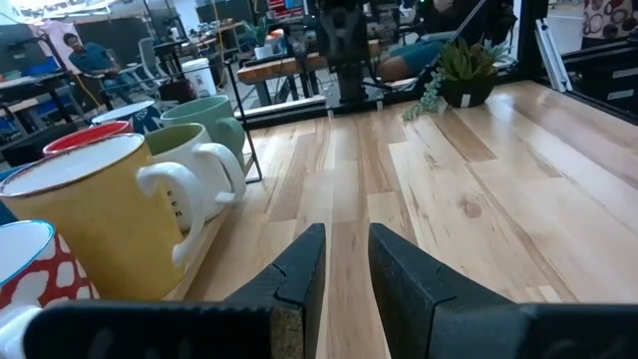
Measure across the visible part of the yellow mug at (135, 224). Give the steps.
Physical size ≈ 13.1 cm
Endpoints: (60, 153), (183, 269)
Apparent size = √((183 - 60)² + (269 - 153)²) = 169 px
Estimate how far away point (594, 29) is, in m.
2.377
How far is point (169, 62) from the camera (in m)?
4.346
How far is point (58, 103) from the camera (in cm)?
364.4
